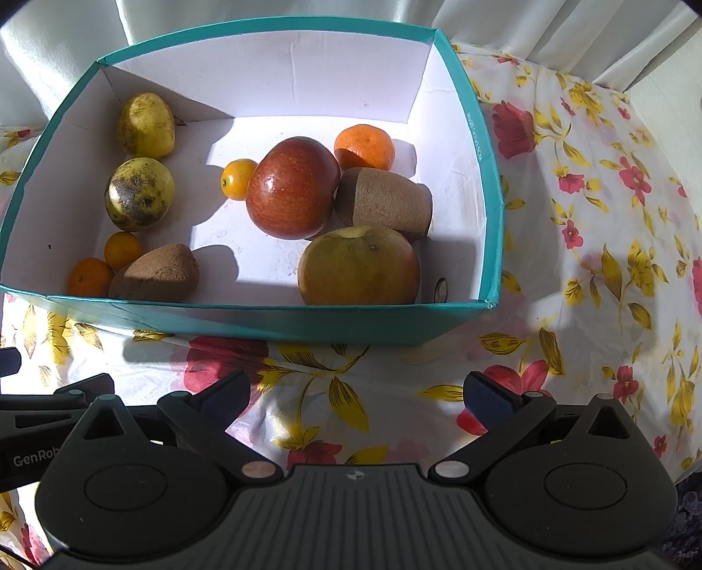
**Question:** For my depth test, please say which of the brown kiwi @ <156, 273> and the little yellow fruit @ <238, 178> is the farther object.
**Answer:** little yellow fruit

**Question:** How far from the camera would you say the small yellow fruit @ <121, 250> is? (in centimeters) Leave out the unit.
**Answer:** 19.6

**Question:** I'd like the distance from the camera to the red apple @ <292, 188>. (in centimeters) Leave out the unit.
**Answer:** 17.7

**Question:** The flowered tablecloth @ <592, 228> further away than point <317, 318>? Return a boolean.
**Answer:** True

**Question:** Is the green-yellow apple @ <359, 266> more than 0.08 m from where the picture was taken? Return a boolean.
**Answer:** True

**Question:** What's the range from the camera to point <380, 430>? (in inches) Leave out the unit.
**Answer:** 7.9

